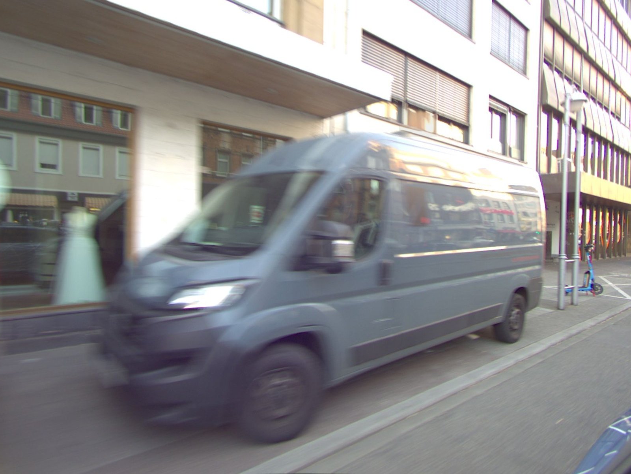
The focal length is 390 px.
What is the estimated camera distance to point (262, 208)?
3214 mm

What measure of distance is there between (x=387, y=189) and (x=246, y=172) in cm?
155

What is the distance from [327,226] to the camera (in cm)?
279

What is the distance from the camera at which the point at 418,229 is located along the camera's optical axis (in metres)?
3.79

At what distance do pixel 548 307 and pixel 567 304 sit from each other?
2.62 ft

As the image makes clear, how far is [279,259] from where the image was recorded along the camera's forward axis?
2.78 meters

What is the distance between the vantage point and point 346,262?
3.13m

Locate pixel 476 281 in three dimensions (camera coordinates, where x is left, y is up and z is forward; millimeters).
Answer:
(-1842, -486, 4535)

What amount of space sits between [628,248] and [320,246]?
3129cm

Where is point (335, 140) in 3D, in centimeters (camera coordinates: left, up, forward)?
(-18, 84, 355)

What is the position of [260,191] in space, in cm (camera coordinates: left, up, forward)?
(49, 39, 347)

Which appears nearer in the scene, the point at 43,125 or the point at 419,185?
the point at 419,185

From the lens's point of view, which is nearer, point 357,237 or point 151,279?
point 151,279

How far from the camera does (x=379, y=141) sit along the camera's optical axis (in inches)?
138

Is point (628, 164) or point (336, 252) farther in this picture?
point (628, 164)

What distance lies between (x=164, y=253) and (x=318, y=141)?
1.73 m

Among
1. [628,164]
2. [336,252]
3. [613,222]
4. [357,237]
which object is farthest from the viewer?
[628,164]

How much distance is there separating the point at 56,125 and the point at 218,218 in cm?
849

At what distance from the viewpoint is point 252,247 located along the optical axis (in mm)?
2835

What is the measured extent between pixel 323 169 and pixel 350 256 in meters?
0.75

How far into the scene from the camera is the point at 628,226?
2628 cm

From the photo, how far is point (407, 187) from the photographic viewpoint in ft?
12.1

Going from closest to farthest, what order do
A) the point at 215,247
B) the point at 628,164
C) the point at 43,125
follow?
the point at 215,247
the point at 43,125
the point at 628,164
